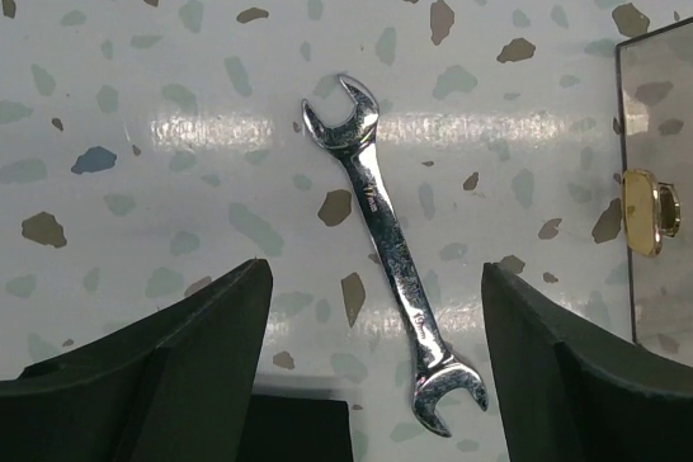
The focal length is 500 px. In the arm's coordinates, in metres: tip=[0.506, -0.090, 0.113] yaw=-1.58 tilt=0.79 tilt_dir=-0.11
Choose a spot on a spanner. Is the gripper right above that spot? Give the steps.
Spanner: pixel (441, 372)
Spot straight below the gripper: (363, 229)
Error right in the picture ≈ 0.039 m
Error up in the picture ≈ -0.074 m
Picture right, in the arm's axes = (cos(yaw), sin(yaw)) = (cos(-1.58), sin(-1.58)) = (-0.009, -1.000)
Picture up, in the arm's axes = (-sin(yaw), cos(yaw)) = (1.000, -0.009)
Move = error right × picture right + error up × picture up = 0.039 × (-0.009, -1.000) + (-0.074) × (1.000, -0.009) = (-0.074, -0.038) m
New position = tip + move = (0.506, -0.090) + (-0.074, -0.038) = (0.432, -0.128) m
Distance to move = √((-0.074)² + (-0.038)²) = 0.083 m
Lined up (within 0.02 m)? 0.083 ≥ 0.02, so no
